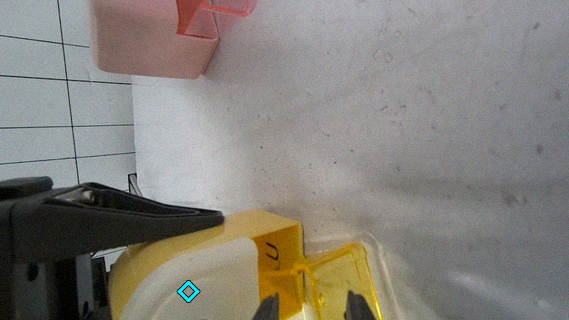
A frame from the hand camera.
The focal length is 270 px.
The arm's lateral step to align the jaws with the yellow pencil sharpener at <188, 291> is forty-seven millimetres to the left.
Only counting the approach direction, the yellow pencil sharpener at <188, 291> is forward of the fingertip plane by six millimetres.
